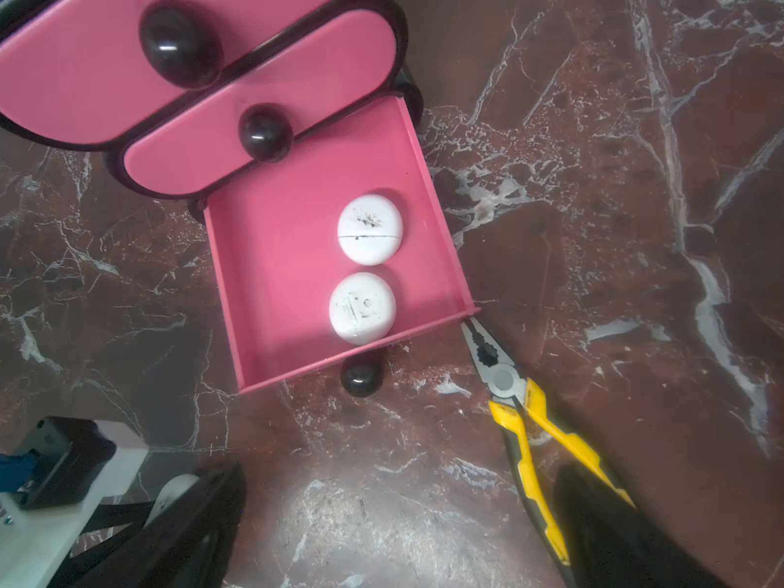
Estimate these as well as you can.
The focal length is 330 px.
Question: If this photo were flipped top-to-bottom, on which side of centre would the black knob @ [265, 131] be: left or right?
Answer: Left

Question: Scanning this image left to right, as in English, would you reach the black knob before or after the centre?
Answer: Before

